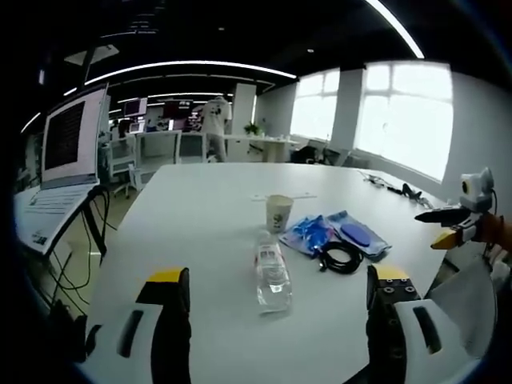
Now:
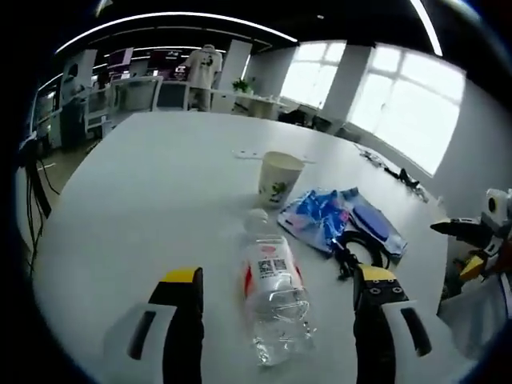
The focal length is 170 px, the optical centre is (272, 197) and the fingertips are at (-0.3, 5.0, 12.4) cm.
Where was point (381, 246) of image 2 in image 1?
[360, 250]
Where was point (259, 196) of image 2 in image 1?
[267, 225]
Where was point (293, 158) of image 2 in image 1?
[285, 197]
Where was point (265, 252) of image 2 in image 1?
[263, 248]
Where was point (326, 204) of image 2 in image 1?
[313, 225]
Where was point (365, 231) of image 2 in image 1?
[347, 241]
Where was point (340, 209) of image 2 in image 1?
[326, 227]
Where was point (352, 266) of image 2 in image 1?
[330, 263]
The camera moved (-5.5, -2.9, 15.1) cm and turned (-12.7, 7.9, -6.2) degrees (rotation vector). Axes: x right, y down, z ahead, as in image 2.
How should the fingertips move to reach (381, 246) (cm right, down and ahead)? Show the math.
In image 1: (360, 250)
Lens distortion: too large to triangulate
Depth: about 27.0 cm
Right of the camera: about 21.0 cm
Down from the camera: about 9.5 cm
Offset = (right, down, depth) - fingertips = (21.0, 9.5, 27.0) - (-0.3, 5.0, 12.4) = (21.3, 4.5, 14.6) cm
Between the fingers? no
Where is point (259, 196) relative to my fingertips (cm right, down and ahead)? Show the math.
In image 1: (267, 225)
Lens distortion: small
Corrected for the turn = (267, 225) rotated by (12.7, -7.9, 6.2) degrees = (242, 185)
Disparity in x = 242 - 259 = -17 px
Pixels from centre = 242 - 272 = -30 px
Depth = (focal length * move right - pixels from centre * move ahead) / disparity = (170 * (-5.5) - (-30) * 15.1) / (-17) = (-935 - (-453)) / (-17) = -482 / (-17) = 28.4 cm
Right of the camera = (x - centre x) * depth / focal length = (259 - 272) * 28.4 / 170 = -2.2 cm
Down from the camera = (y - centre y) * depth / focal length = (196 - 197) * 28.4 / 170 = -0.2 cm
Offset = (right, down, depth) - fingertips = (-2.2, -0.2, 28.4) - (-0.3, 5.0, 12.4) = (-1.9, -5.2, 16.0) cm
Between the fingers? no
